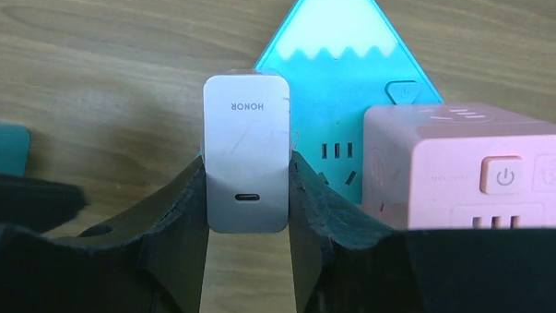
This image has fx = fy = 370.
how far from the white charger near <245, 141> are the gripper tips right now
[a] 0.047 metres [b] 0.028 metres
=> b
